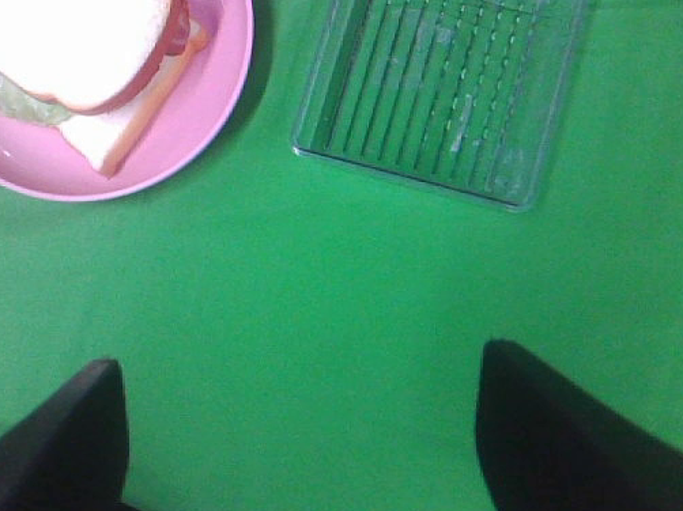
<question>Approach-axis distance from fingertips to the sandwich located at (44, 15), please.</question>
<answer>12.5 in</answer>
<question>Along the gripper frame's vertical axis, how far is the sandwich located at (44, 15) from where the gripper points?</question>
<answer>up by 1.7 in</answer>
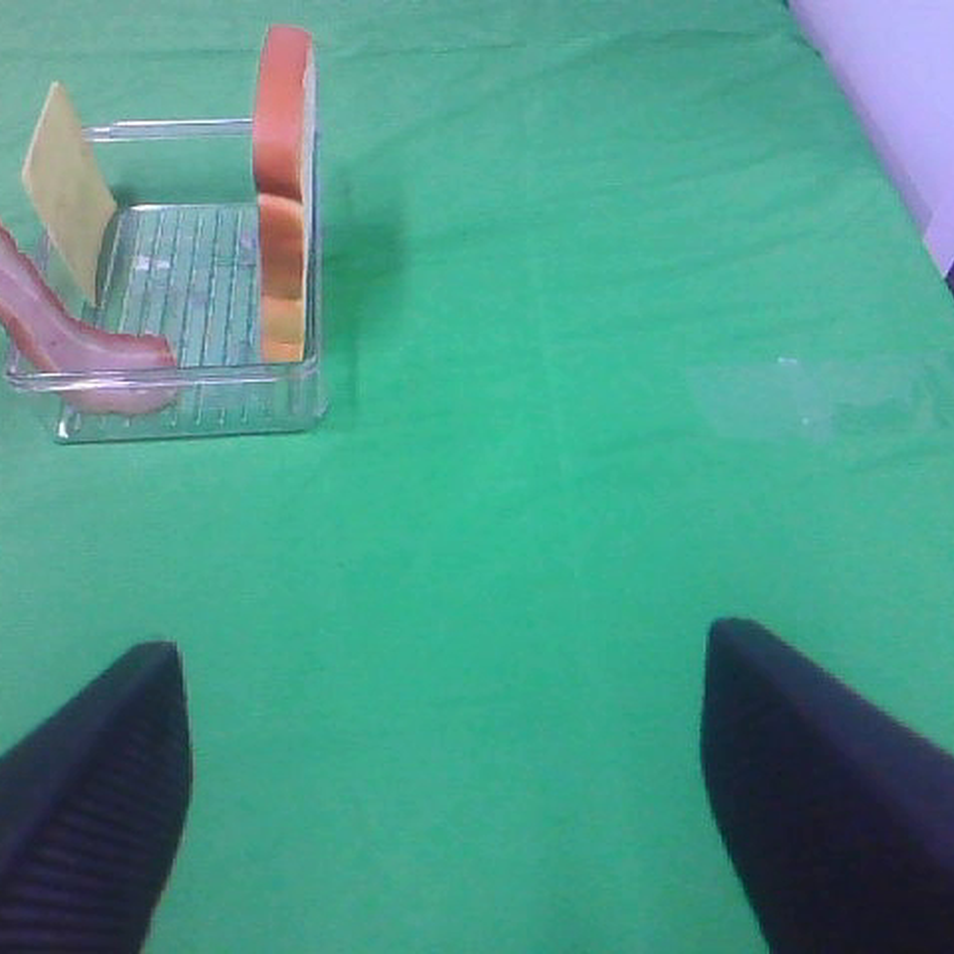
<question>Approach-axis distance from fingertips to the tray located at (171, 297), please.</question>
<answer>16.2 in</answer>
